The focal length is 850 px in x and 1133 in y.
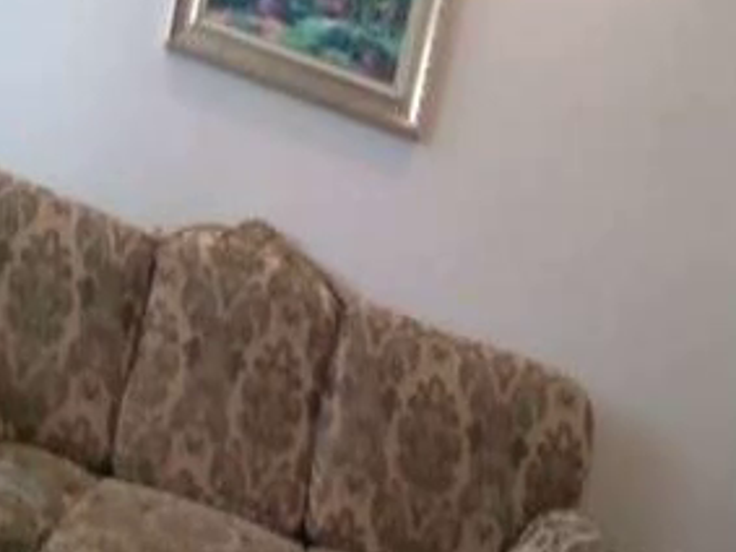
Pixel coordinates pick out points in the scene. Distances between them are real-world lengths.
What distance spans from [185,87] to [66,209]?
0.50 meters

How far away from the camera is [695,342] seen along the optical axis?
107.74 inches

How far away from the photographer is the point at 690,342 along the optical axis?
2735 millimetres

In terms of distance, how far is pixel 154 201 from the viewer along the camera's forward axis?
101.56 inches

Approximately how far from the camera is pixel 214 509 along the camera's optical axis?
2173mm

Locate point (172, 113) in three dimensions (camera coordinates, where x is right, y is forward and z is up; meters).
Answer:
(-0.597, 2.588, 0.369)

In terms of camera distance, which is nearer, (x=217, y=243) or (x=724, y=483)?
(x=217, y=243)

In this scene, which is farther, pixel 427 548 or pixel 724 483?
pixel 724 483

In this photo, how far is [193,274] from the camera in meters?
2.33

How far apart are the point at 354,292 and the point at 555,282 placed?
24.81 inches

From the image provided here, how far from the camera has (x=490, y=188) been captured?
2.68 m

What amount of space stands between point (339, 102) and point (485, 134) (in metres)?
0.46

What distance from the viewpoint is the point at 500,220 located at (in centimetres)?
268.0

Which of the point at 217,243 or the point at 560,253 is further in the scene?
the point at 560,253

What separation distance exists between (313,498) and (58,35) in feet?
4.28

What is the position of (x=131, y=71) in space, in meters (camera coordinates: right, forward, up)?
(-0.722, 2.577, 0.463)

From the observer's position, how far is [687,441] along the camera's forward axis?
8.956 feet

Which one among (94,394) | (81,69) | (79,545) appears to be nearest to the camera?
(79,545)

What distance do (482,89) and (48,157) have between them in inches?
52.78

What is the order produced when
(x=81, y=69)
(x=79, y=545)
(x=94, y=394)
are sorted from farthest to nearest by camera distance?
(x=81, y=69) > (x=94, y=394) > (x=79, y=545)

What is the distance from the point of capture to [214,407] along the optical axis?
2263 mm

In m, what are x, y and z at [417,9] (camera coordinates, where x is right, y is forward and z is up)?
(0.147, 2.649, 0.605)

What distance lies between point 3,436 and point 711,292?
2.13 metres
